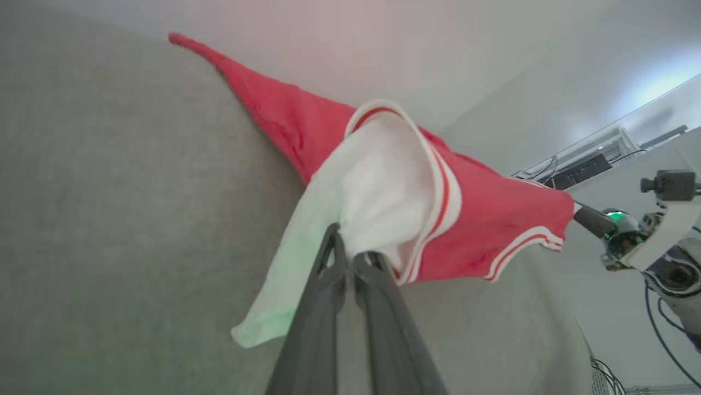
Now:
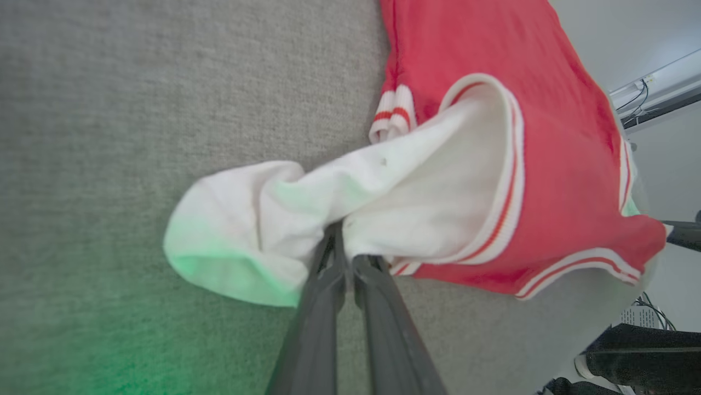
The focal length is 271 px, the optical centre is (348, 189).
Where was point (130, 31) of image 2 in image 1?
out of view
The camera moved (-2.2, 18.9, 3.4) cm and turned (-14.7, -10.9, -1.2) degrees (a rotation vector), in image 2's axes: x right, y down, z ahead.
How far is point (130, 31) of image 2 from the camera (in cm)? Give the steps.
Match in image 1: out of view, so can't triangulate
Depth ≈ 8.0 cm
